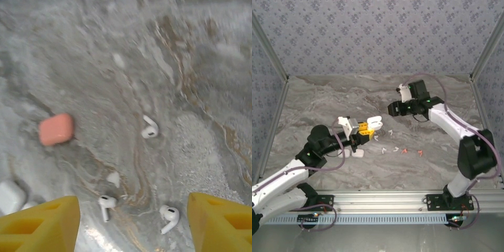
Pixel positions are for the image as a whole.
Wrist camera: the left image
Operator: What's the depth to the orange case located at column 56, row 129? (Unit: millimetres) Just the number.
Robot: 312
Operator: How wide does the orange case located at column 56, row 129 measure? (Unit: millimetres) Just the number.
Robot: 60
